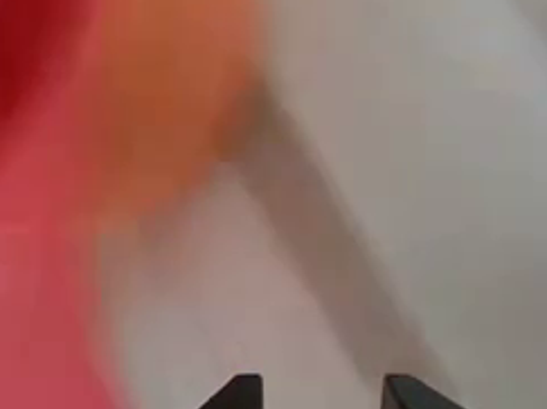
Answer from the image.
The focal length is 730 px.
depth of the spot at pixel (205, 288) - 15 centimetres
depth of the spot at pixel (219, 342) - 15 centimetres
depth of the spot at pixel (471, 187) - 13 centimetres
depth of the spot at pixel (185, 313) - 15 centimetres
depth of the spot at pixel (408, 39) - 14 centimetres
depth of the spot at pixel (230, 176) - 15 centimetres
